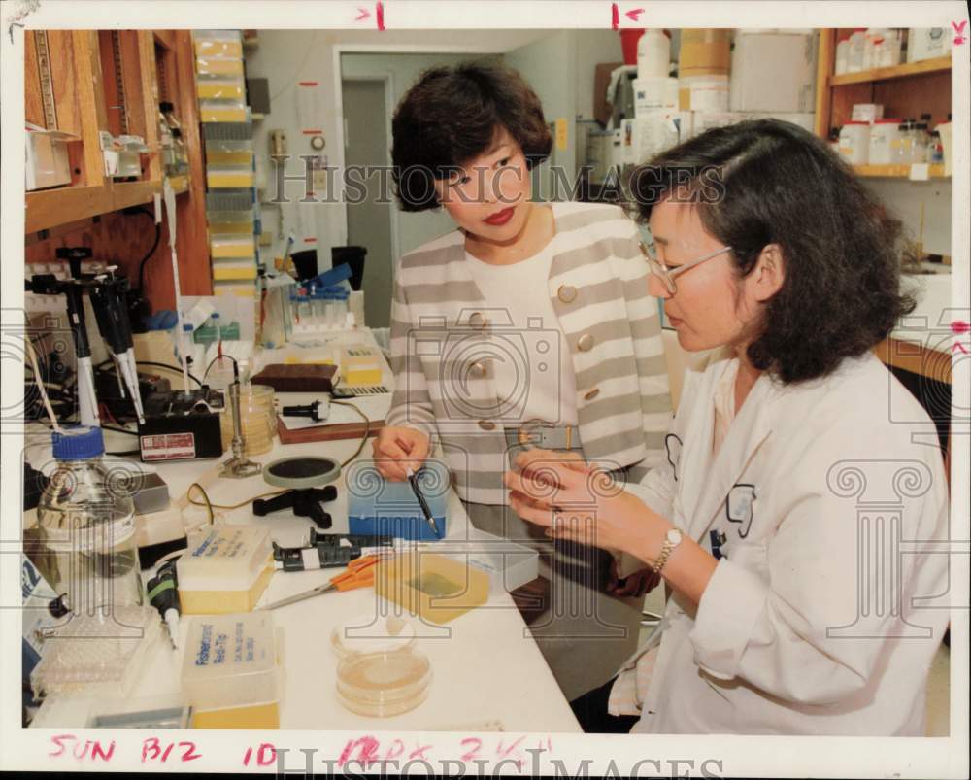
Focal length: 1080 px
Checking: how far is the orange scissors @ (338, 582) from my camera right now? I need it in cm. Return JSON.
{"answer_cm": 119.8}

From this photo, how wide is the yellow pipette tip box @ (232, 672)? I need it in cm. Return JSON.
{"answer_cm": 8.9}

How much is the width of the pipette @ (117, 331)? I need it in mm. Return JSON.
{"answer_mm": 40}

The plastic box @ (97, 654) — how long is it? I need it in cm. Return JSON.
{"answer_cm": 13.6}

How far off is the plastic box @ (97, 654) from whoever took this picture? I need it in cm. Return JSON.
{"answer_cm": 102.6}

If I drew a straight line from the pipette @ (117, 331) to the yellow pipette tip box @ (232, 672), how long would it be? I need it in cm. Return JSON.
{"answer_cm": 71.2}

